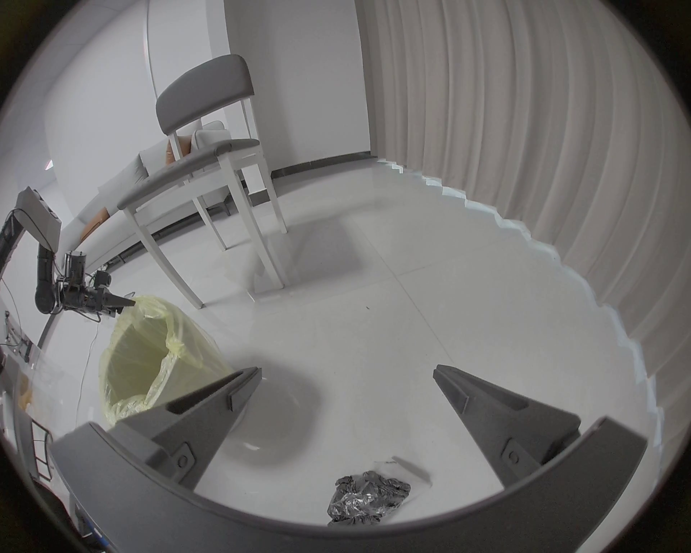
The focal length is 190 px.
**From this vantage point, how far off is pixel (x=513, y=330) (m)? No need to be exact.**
0.38

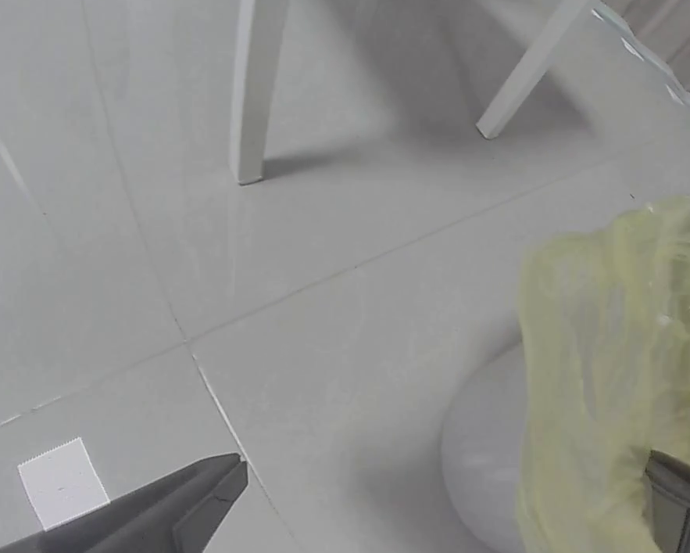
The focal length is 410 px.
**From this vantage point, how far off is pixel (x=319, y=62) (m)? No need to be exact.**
0.50

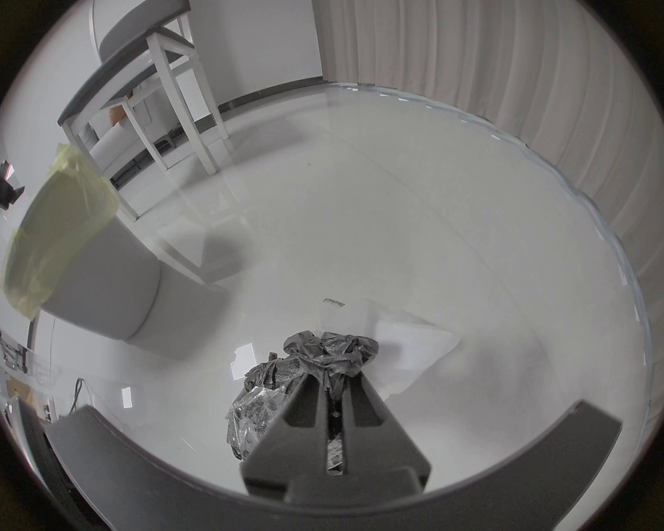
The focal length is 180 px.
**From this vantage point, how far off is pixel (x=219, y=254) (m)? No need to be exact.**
0.25

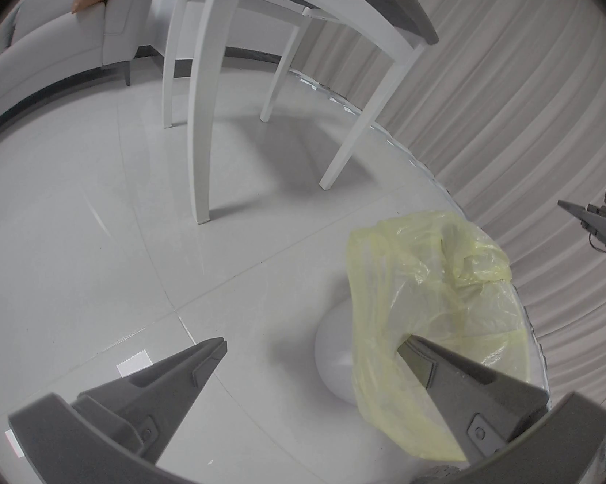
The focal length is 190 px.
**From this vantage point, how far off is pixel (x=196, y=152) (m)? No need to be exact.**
0.21

